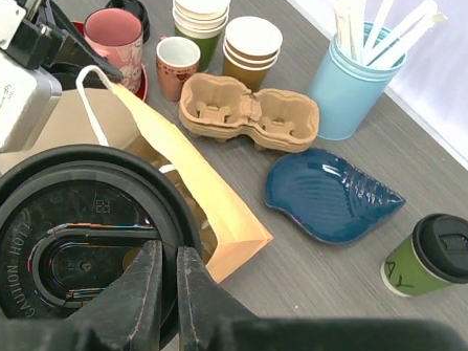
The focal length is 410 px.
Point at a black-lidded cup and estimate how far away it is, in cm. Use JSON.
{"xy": [443, 254], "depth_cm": 46.1}
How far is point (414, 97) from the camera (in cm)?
76.5
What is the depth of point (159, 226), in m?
0.147
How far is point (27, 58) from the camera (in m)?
0.174
